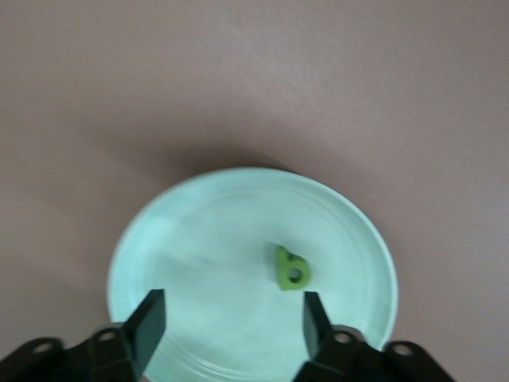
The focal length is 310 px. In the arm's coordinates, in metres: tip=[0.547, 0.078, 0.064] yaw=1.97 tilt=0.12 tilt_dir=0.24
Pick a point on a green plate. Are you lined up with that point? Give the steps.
Green plate: pixel (202, 243)
Where the gripper would land: (242, 253)
Error right in the image: about -0.029 m
Error up in the image: about 0.009 m
Image right, in the arm's axes = (cos(yaw), sin(yaw)) = (cos(1.97), sin(1.97)) = (-0.389, 0.921)
Image up, in the arm's axes = (-sin(yaw), cos(yaw)) = (-0.921, -0.389)
Move = error right * image right + error up * image up = -0.029 * (-0.389, 0.921) + 0.009 * (-0.921, -0.389) = (0.003, -0.030) m
New position = tip + move = (0.547, 0.078) + (0.003, -0.030) = (0.550, 0.048) m
Length of the move = sqrt(0.003^2 + (-0.030)^2) = 0.030 m
Lined up (within 0.02 m)? 0.030 >= 0.02, so no
